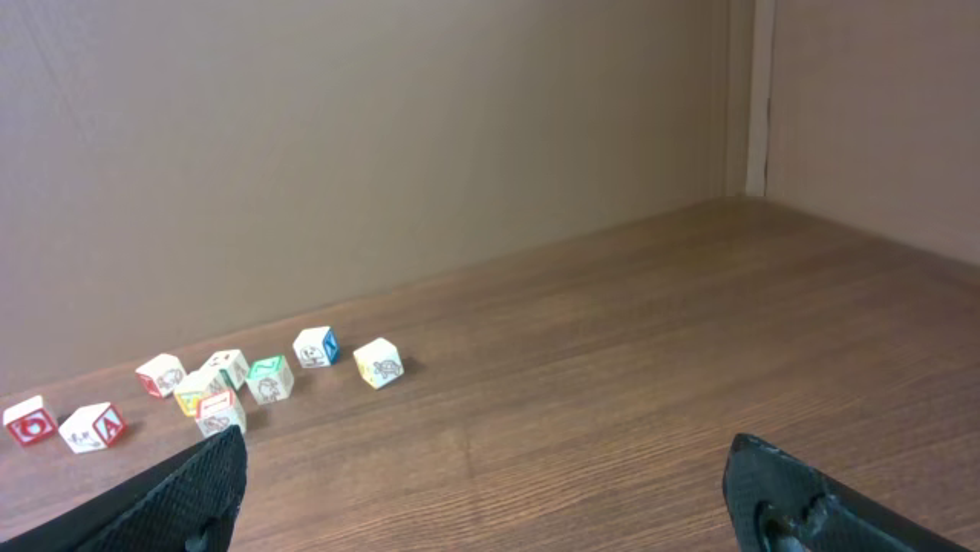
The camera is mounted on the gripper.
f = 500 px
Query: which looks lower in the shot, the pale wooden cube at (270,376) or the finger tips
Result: the finger tips
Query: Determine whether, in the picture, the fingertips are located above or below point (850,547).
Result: above
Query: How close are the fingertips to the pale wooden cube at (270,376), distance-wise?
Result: 40.9 centimeters
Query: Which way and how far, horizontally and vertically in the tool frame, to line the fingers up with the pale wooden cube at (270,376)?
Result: left: 19.7 centimeters, then down: 20.0 centimeters
